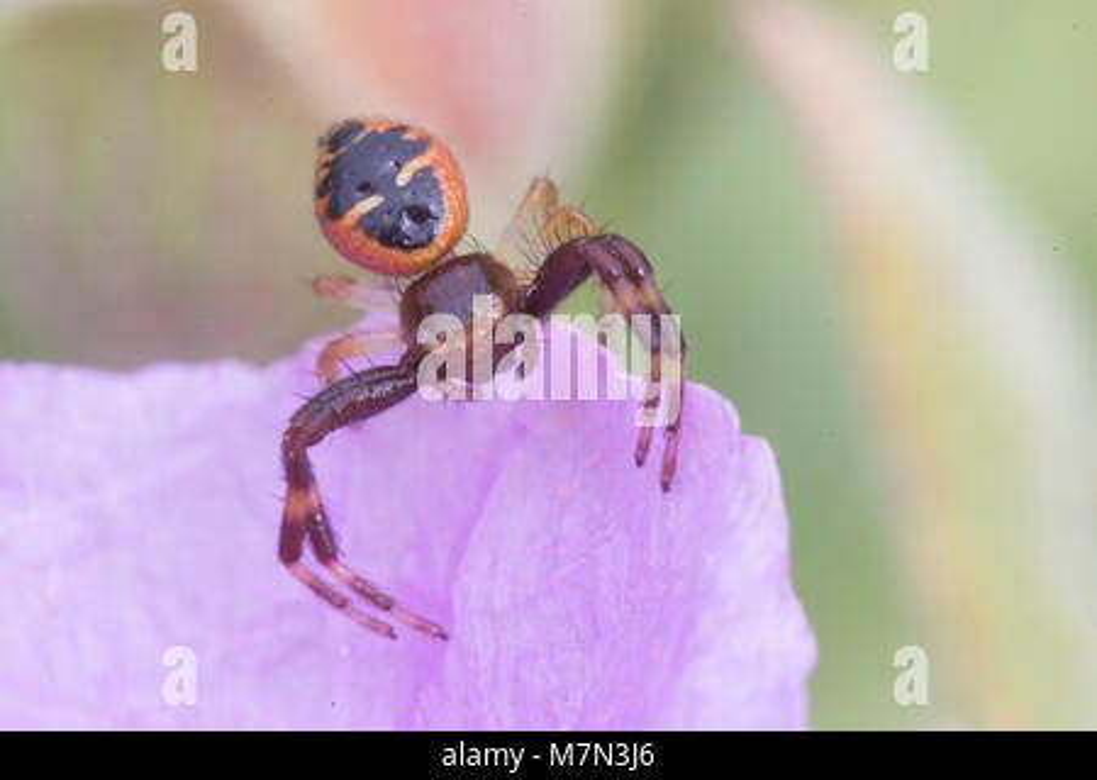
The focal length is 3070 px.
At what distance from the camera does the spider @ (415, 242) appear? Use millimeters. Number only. 68
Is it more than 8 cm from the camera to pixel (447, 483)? nope
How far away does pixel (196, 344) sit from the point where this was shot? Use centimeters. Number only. 7.2
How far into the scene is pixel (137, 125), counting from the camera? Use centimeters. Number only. 7.2
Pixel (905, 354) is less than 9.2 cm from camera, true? yep
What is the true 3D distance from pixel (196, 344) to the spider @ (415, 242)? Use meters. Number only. 0.007
